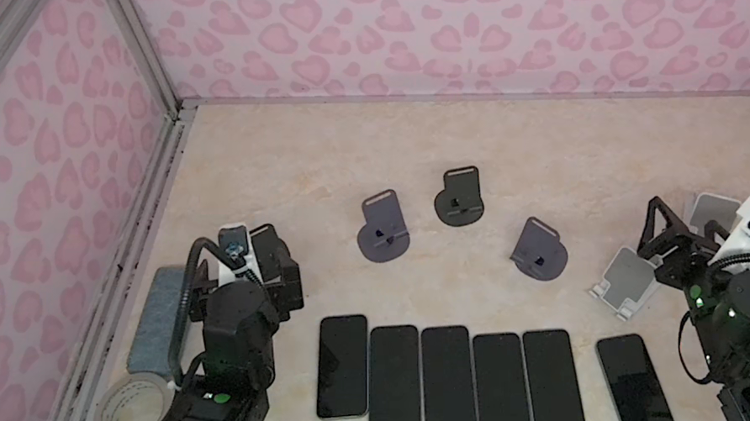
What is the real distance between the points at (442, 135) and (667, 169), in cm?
41.1
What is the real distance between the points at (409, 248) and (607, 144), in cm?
42.5
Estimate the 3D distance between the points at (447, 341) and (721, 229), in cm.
40.3
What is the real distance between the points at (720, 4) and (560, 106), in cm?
33.3
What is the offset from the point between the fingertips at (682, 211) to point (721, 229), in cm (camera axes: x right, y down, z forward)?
4.8, 2.3, -0.4
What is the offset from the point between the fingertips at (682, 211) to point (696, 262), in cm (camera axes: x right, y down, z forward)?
-1.9, 4.9, -9.1
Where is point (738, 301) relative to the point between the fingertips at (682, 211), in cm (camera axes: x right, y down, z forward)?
-2.3, 6.7, -19.8
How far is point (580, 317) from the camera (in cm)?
94.3
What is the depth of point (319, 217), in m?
1.065
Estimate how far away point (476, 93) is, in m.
1.258
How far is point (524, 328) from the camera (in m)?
0.933
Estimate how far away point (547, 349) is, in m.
0.901
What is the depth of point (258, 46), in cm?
116.2
